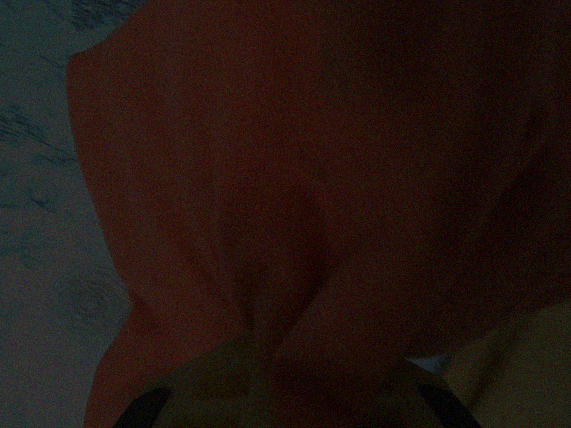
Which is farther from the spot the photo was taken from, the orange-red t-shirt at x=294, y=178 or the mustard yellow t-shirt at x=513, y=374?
mustard yellow t-shirt
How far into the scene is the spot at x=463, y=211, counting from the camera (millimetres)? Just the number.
52
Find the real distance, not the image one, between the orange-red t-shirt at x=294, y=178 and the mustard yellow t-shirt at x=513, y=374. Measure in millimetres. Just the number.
197
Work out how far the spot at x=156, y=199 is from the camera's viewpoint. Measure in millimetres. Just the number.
102
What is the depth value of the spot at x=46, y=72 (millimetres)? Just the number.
150
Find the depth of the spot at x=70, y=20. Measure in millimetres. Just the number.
150
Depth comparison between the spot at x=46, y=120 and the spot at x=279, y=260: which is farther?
spot at x=46, y=120
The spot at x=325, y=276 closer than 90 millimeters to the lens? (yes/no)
Yes
